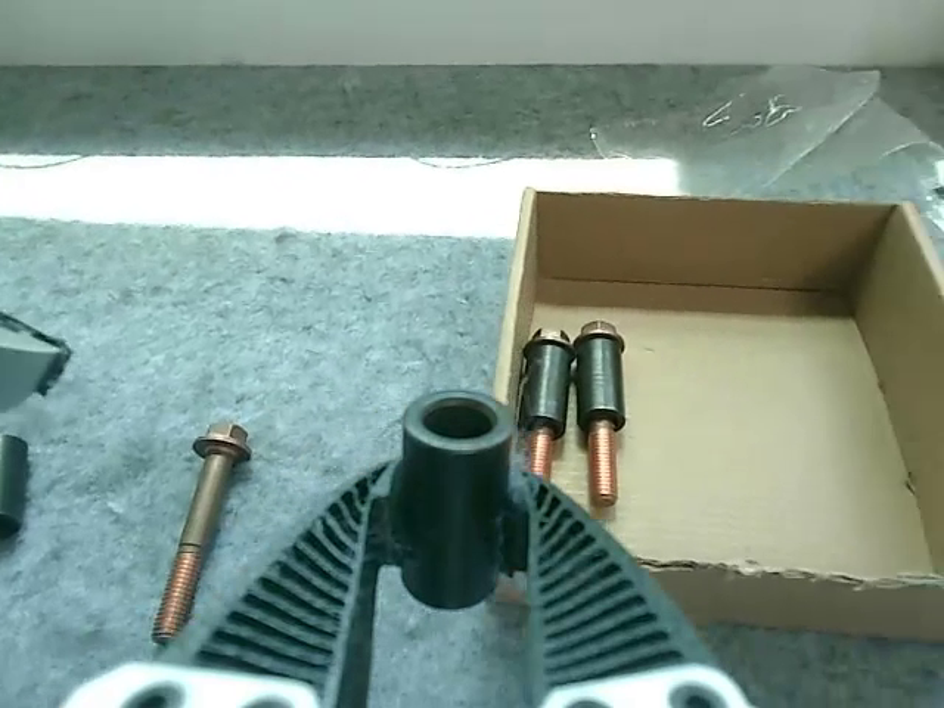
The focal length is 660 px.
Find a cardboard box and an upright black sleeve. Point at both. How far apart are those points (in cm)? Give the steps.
Cardboard box: pixel (869, 583), depth: about 16.9 cm
Upright black sleeve: pixel (459, 488), depth: about 10.1 cm
Difference in the image plane: about 10.8 cm
Depth difference = 16.9 - 10.1 = 6.8 cm
Total distance = sqrt(difference in the image plane^2 + depth difference^2) = sqrt(10.8^2 + 6.8^2) = 12.8 cm
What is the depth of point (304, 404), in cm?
26.7
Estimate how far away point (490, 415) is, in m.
0.108
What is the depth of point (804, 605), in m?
0.186
